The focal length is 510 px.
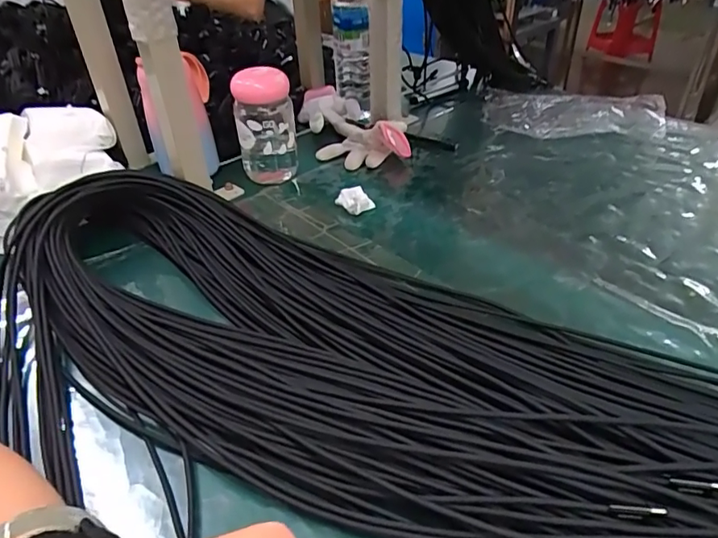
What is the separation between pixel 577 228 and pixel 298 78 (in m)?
0.588

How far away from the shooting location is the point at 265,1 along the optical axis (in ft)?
4.798

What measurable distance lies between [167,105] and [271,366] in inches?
15.39

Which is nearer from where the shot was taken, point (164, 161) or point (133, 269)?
point (133, 269)

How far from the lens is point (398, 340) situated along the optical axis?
0.398 metres

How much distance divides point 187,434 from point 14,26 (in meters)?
0.840

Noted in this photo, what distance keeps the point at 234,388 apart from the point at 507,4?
230.2 cm

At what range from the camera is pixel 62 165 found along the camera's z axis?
1.992ft

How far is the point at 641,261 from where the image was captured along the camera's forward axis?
20.53 inches

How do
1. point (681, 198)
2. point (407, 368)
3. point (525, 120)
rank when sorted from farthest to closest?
point (525, 120) > point (681, 198) > point (407, 368)

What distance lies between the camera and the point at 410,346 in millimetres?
391

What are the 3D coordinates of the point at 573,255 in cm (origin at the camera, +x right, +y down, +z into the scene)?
(22.4, -1.4, 53.5)

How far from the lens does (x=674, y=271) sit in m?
0.508

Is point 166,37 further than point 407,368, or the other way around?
point 166,37

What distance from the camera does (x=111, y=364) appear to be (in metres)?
0.408

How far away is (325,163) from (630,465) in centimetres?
53.5

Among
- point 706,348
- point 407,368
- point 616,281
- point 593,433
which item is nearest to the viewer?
point 593,433

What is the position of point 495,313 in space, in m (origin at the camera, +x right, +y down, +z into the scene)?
(0.121, 0.040, 0.453)

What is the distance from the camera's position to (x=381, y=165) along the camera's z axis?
0.704 metres

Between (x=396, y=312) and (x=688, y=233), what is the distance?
1.188ft

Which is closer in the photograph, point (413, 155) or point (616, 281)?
point (616, 281)

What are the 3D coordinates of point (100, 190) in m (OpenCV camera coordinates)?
(-0.276, -0.084, 0.548)

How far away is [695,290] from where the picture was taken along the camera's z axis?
48.4cm
